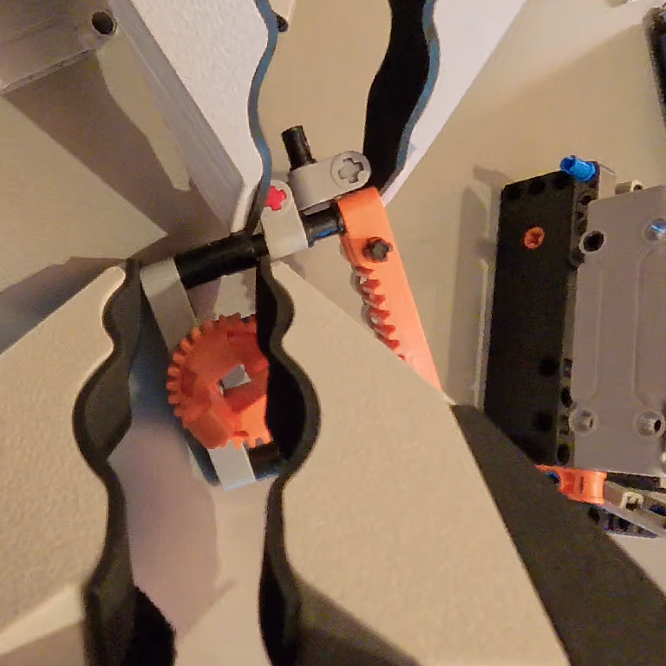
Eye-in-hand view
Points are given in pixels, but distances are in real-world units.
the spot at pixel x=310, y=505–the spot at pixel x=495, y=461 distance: 2.5 centimeters.
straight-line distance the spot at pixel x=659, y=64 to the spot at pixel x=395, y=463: 28.9 centimeters.
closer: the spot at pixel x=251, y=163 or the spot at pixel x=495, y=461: The spot at pixel x=495, y=461.
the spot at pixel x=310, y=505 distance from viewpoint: 8.0 centimeters.
